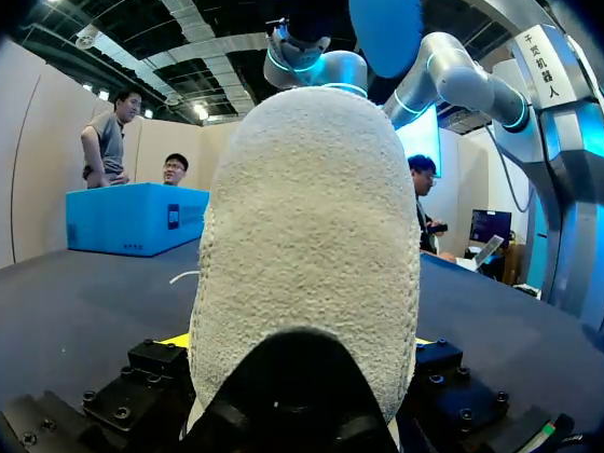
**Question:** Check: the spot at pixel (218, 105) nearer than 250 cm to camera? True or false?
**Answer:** false

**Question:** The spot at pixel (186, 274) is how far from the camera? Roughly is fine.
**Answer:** 29 cm

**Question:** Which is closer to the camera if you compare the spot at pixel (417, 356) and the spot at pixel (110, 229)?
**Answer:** the spot at pixel (417, 356)

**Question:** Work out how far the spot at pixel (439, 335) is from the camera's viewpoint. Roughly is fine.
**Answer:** 15 cm

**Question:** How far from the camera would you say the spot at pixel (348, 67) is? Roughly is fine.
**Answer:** 36 cm

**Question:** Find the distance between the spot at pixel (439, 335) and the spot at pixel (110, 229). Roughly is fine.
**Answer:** 55 cm

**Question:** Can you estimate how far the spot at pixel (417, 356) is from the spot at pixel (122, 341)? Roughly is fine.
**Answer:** 19 cm

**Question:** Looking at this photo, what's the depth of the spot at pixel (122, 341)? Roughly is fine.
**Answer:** 11 cm

